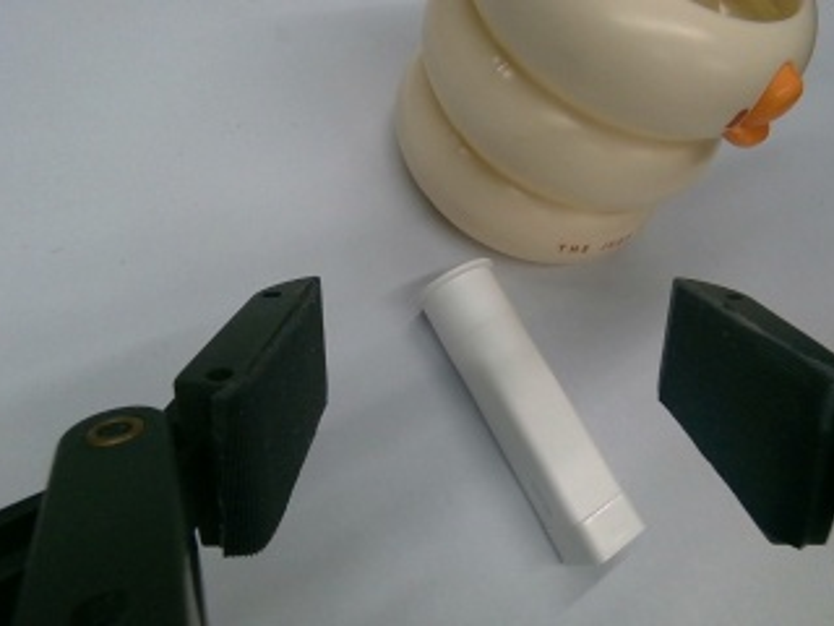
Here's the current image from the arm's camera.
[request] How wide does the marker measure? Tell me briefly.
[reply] The marker: about 2.3 cm.
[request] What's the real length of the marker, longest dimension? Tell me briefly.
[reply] 8.7 cm or so.
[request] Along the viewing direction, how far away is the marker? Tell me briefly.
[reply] 15.3 cm or so.
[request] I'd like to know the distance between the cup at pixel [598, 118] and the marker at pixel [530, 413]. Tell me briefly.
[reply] approx 7.8 cm
